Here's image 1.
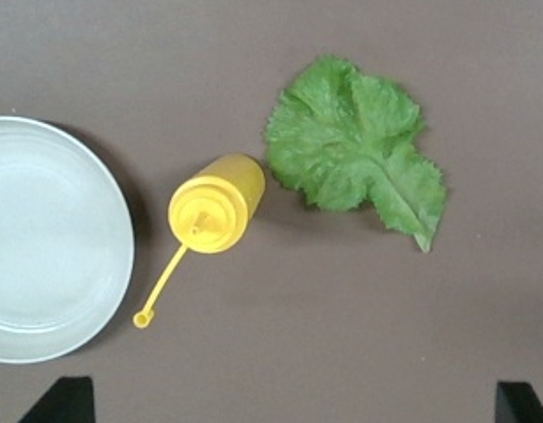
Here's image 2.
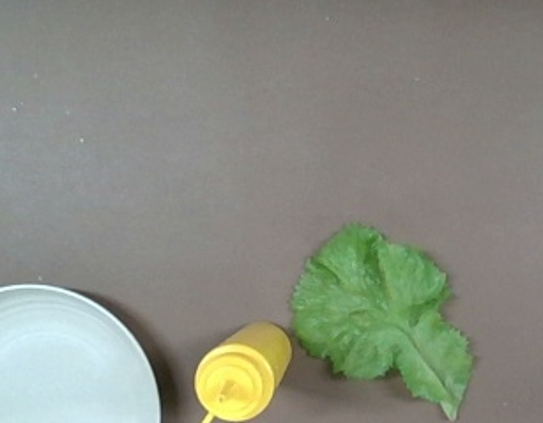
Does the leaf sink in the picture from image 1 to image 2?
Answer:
yes
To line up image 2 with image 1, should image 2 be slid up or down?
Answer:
up
